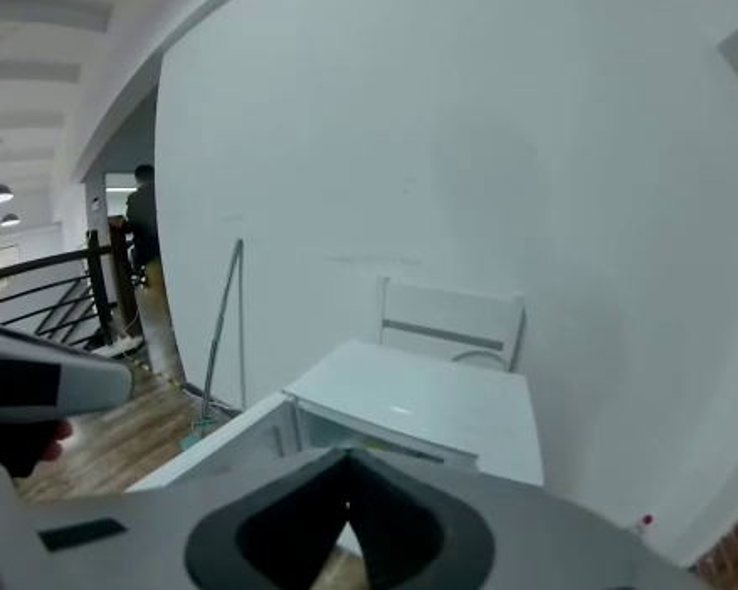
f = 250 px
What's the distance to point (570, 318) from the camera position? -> 19.8 inches.
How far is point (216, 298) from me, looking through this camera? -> 39.6 inches.
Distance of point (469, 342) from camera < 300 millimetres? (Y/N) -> N.
